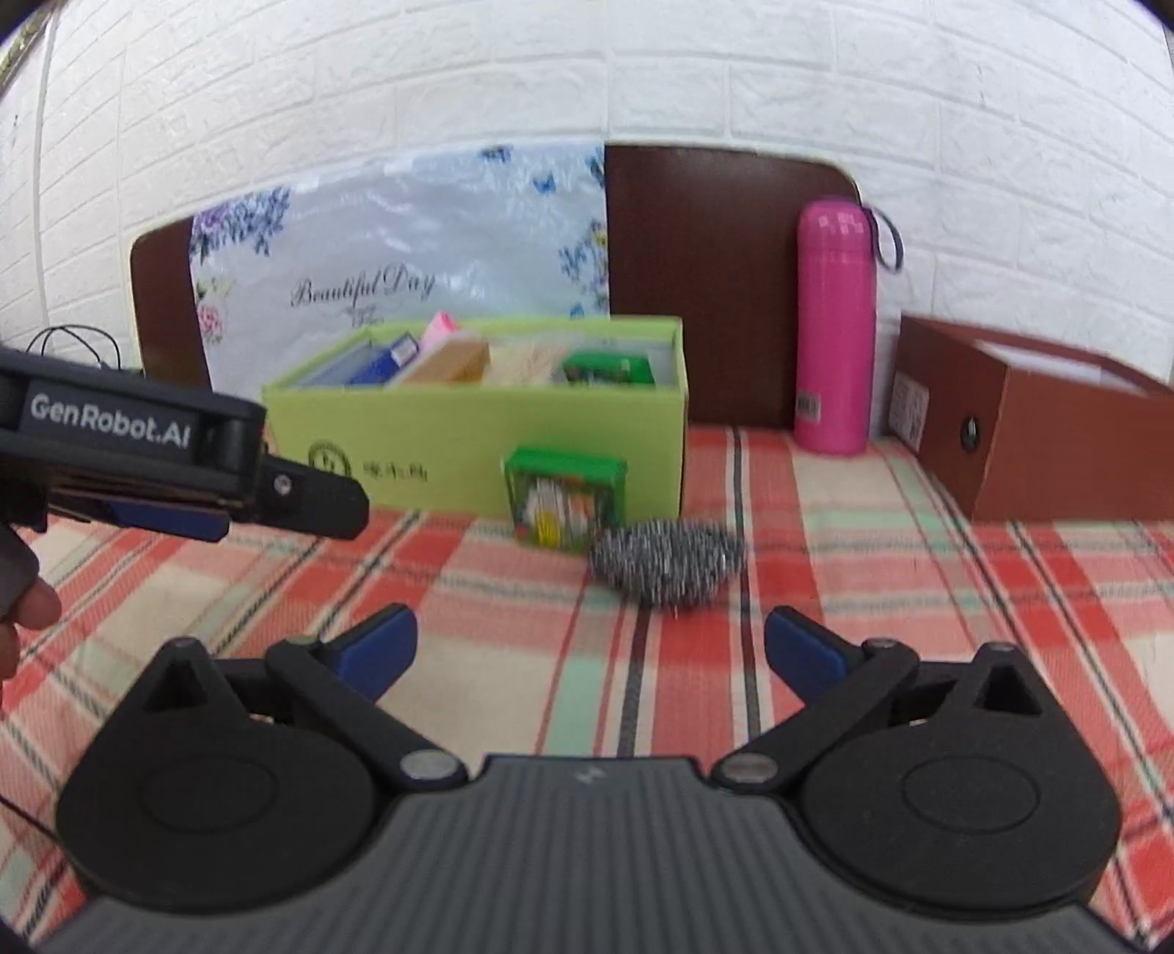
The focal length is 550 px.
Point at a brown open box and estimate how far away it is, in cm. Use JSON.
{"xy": [1042, 433], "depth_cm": 25.9}
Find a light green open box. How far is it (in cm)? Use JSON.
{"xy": [455, 448], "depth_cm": 31.4}
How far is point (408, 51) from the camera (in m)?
0.375
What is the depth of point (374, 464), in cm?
33.0
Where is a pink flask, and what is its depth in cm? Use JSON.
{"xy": [836, 326], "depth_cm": 36.1}
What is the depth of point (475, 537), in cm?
31.8
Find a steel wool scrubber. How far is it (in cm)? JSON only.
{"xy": [668, 561], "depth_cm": 24.8}
